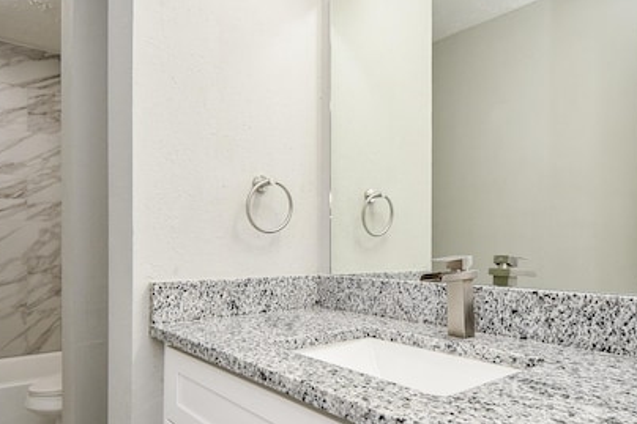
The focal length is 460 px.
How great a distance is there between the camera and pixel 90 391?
1.65 meters

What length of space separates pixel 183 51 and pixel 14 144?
8.29 ft

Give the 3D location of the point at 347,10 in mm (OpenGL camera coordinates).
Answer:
(96, 679, -1633)

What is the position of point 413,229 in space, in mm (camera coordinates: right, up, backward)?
(292, -57, -1437)

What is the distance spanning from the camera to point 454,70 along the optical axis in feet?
4.36

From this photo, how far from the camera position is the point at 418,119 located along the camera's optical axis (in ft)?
4.74

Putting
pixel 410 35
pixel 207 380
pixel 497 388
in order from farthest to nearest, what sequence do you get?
1. pixel 410 35
2. pixel 207 380
3. pixel 497 388

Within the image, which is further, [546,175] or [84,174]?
[84,174]

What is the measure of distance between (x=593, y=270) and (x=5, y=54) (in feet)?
12.1

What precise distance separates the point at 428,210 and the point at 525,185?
299 millimetres

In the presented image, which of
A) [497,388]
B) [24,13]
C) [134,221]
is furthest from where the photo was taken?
[24,13]

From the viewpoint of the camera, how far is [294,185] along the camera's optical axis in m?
1.55

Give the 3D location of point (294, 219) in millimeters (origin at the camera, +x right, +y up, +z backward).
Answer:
(-83, -30, -1544)

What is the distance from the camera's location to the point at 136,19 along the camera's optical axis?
4.05 ft

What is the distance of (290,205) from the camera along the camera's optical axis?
1.47 meters

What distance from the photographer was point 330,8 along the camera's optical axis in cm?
167

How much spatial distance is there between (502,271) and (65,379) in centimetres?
159

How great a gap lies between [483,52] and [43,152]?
10.2ft

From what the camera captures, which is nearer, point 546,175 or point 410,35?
point 546,175

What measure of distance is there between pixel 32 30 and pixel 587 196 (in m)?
3.35

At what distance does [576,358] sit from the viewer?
872 mm

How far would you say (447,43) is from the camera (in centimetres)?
135

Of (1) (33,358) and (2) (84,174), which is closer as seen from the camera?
(2) (84,174)
